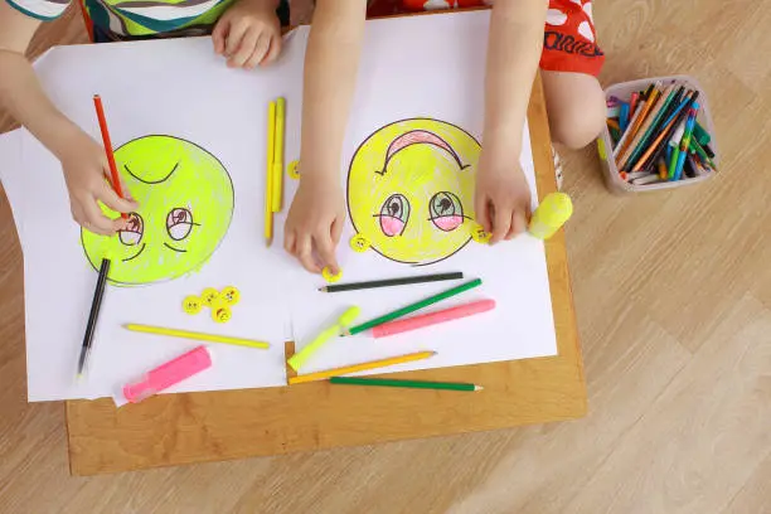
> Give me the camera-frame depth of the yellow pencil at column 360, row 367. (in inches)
45.8 inches
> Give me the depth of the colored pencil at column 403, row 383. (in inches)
45.8 inches
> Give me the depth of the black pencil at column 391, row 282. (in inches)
46.4 inches
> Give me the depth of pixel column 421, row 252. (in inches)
46.7 inches
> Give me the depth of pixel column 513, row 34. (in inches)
47.9 inches
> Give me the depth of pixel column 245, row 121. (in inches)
48.1 inches
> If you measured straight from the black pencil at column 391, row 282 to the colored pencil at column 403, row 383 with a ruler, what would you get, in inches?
4.5 inches
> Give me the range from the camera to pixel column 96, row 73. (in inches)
48.6 inches
